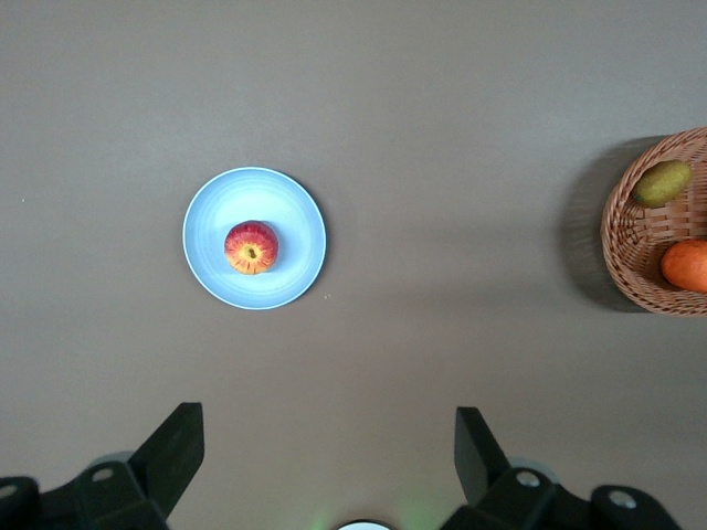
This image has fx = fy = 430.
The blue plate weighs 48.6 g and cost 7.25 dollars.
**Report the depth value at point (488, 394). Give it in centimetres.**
66.2

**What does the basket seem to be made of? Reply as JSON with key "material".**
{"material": "wicker"}

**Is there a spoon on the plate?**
No, there is no spoon on the plate.

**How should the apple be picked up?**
Grip it gently around its sides so it doesn't bruise or roll away.

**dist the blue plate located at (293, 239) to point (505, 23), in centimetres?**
40.3

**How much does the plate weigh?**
The plate weighs 48.6 g.

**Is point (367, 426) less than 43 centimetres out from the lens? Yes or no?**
No.

